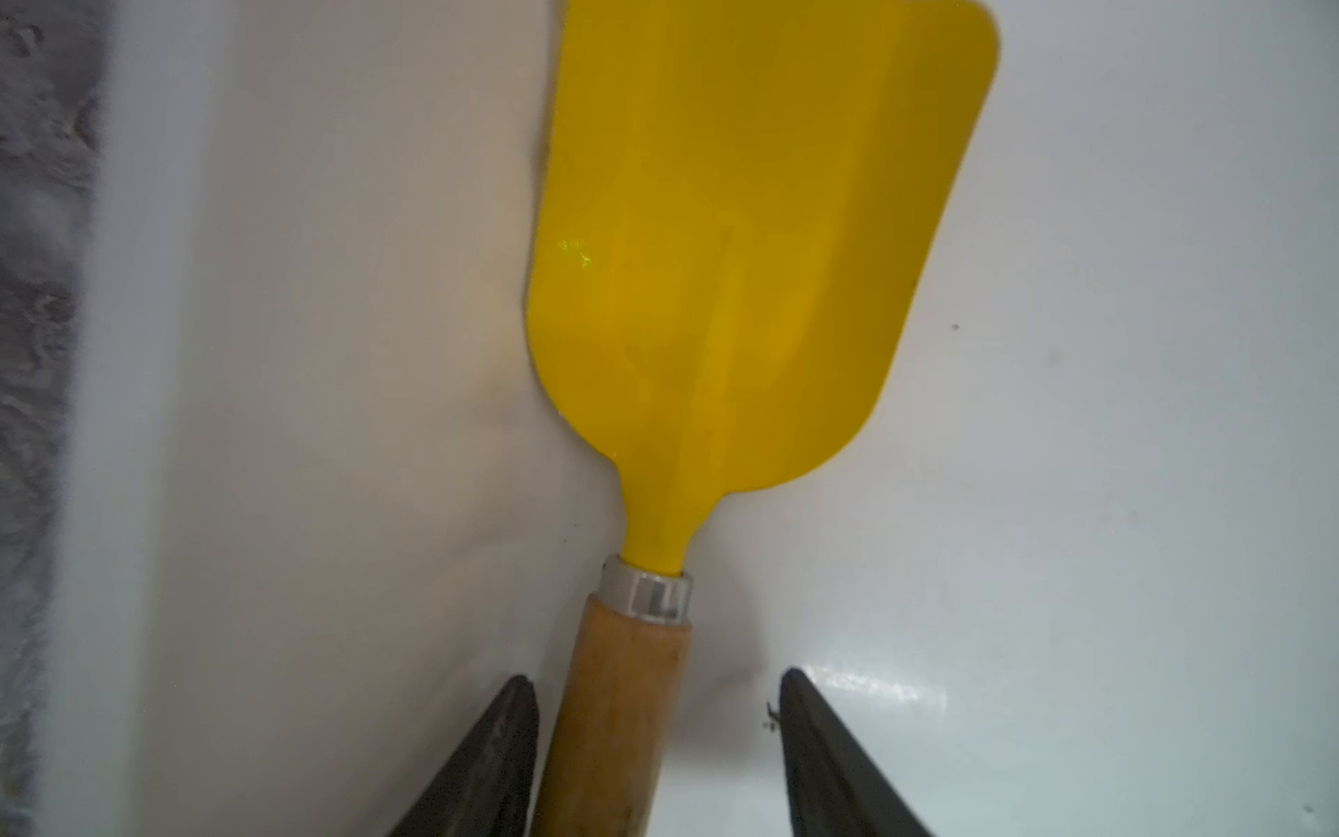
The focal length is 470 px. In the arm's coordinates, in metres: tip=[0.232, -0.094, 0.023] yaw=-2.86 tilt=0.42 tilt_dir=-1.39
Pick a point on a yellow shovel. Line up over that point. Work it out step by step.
Yellow shovel: pixel (764, 129)
Where the gripper would land: (658, 693)
Error right in the image ≈ 0.020 m
Error up in the image ≈ 0.100 m
Image right, in the arm's axes = (cos(yaw), sin(yaw)) = (cos(-2.86), sin(-2.86)) = (-0.961, -0.278)
Image up, in the arm's axes = (-sin(yaw), cos(yaw)) = (0.278, -0.961)
Move = error right × image right + error up × image up = 0.020 × (-0.961, -0.278) + 0.100 × (0.278, -0.961) = (0.009, -0.102) m
Target = tip + move = (0.232, -0.094) + (0.009, -0.102) = (0.241, -0.196) m
Distance to move = √(0.009² + (-0.102)²) = 0.102 m
Lined up already (within 0.02 m)? 0.102 ≥ 0.02, so no
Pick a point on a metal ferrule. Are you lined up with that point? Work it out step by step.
Metal ferrule: pixel (639, 594)
Where the gripper would land: (658, 693)
Error right in the image ≈ -0.003 m
Error up in the image ≈ 0.024 m
Image right, in the arm's axes = (cos(yaw), sin(yaw)) = (cos(-2.86), sin(-2.86)) = (-0.961, -0.278)
Image up, in the arm's axes = (-sin(yaw), cos(yaw)) = (0.278, -0.961)
Move = error right × image right + error up × image up = -0.003 × (-0.961, -0.278) + 0.024 × (0.278, -0.961) = (0.010, -0.022) m
Target = tip + move = (0.232, -0.094) + (0.010, -0.022) = (0.242, -0.116) m
Distance to move = √(0.010² + (-0.022)²) = 0.024 m
Lined up (within 0.02 m)? 0.024 ≥ 0.02, so no
